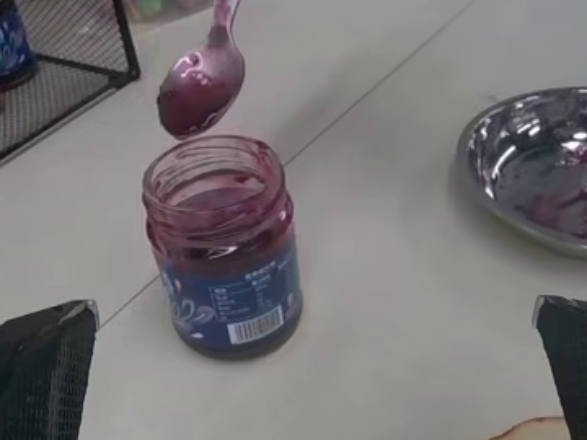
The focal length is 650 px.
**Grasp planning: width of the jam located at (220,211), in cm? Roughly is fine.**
Just about 5 cm.

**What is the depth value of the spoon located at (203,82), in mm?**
222 mm, roughly.

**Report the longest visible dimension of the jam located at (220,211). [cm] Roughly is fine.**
Approximately 9 cm.

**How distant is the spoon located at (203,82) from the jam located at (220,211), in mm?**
Close to 45 mm.

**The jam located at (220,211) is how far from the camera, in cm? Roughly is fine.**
It's 22 cm away.

